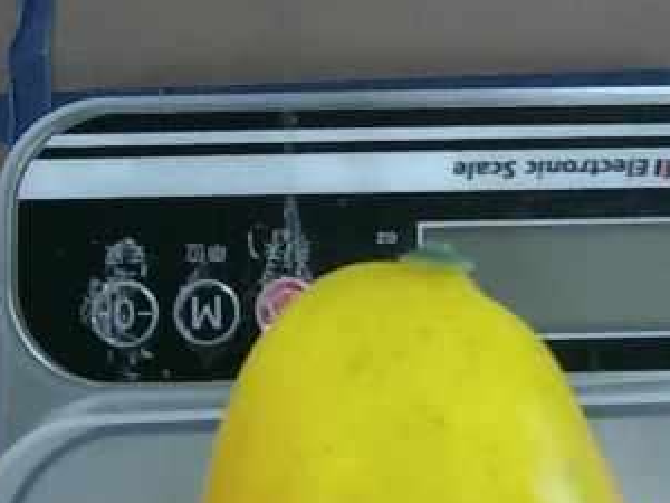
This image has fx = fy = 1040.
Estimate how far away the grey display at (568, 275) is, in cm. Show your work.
Physical size ~ 2.1 cm
Edges: (568, 221), (570, 339)
Apparent size = sqrt((570 - 568)**2 + (339 - 221)**2) = 118 px
Depth = focal length * physical size / apparent size = 1040 * 2.1 / 118 = 18.5 cm
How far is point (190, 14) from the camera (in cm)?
20.7
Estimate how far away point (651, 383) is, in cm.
18.0
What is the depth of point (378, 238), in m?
0.183
